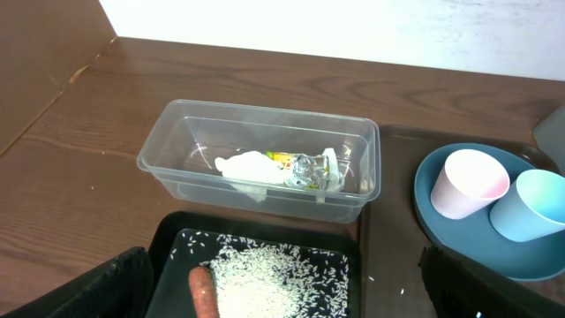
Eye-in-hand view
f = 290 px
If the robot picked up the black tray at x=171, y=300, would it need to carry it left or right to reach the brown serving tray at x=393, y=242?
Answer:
right
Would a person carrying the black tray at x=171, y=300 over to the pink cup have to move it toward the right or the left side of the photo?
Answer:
right
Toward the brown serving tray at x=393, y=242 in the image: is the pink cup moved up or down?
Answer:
down
